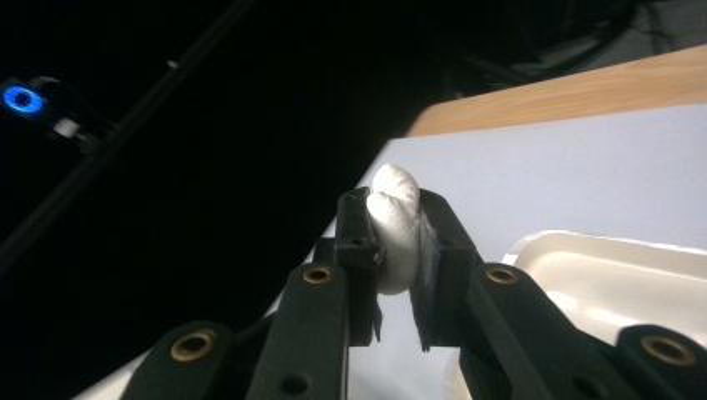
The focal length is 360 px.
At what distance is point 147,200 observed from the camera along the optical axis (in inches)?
35.94

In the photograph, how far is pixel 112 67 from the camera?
0.931m

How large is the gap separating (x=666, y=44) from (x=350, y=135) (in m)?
0.998

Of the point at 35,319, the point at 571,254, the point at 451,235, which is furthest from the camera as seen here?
the point at 35,319

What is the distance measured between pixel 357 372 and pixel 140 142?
0.823 m

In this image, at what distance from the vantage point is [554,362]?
0.159ft

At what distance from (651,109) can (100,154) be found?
41.10 inches

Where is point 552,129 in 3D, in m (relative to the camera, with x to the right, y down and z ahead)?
(0.201, -0.071, 0.363)

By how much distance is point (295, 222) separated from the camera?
41.74 inches

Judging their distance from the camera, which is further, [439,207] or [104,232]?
[104,232]

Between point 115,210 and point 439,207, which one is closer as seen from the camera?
point 439,207

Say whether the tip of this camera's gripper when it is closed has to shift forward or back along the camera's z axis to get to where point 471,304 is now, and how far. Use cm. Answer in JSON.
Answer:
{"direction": "back", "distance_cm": 4.3}

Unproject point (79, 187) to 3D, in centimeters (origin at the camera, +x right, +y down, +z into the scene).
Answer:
(-66.1, -2.9, 86.9)

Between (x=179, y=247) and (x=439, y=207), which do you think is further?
(x=179, y=247)

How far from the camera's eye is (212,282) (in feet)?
3.280

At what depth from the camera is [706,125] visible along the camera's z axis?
25.9 centimetres

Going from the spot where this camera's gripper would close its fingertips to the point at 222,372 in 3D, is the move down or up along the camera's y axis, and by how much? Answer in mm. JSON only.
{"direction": "down", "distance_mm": 19}

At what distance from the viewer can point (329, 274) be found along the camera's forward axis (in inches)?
2.81

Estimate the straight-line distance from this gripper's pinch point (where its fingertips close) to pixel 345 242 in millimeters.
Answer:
34

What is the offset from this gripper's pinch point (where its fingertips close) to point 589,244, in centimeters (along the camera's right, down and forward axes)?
(15.6, 2.5, 13.9)

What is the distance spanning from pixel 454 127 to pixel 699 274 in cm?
36.2

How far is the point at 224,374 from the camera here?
2.11 inches

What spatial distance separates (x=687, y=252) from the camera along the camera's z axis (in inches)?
8.01

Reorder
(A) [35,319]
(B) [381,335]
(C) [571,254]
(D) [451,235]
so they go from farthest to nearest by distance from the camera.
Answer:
(A) [35,319] > (B) [381,335] > (C) [571,254] > (D) [451,235]

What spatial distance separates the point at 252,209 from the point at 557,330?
1.000 meters

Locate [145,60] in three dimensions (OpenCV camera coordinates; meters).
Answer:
(-0.550, -0.369, 0.957)

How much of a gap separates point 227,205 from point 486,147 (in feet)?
2.460
